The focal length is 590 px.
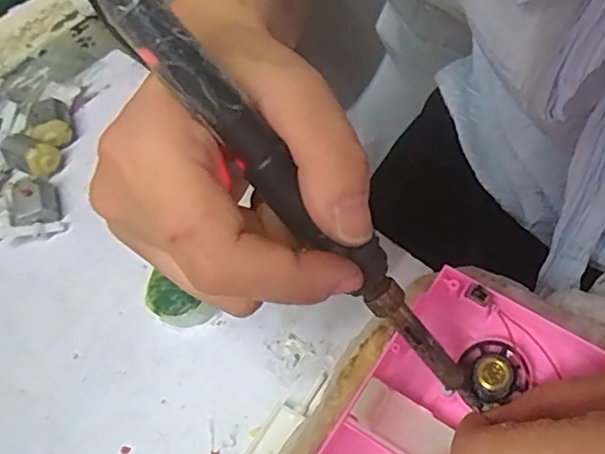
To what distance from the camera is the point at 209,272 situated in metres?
0.17

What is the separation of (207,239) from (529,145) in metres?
0.22

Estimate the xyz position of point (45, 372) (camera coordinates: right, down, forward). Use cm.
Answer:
(-11.5, 6.7, 31.2)

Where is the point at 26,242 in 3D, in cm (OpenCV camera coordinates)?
(-14.1, 0.7, 35.5)

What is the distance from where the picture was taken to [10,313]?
335 mm

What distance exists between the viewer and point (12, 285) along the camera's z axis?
0.34 m

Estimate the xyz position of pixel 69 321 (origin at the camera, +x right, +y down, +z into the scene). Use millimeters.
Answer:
(-109, 45, 324)

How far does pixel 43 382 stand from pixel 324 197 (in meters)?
0.20

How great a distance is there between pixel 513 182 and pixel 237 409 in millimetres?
193

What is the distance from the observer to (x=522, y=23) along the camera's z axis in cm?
22.9

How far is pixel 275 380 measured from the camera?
0.28 meters

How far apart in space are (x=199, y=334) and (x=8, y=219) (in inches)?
5.14

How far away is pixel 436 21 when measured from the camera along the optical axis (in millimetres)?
689

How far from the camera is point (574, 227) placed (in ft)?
0.85

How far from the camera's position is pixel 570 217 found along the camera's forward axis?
25.6cm

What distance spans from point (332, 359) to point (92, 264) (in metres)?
0.14

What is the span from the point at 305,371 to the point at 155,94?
0.15m

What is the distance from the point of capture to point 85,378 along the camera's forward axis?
0.31 metres
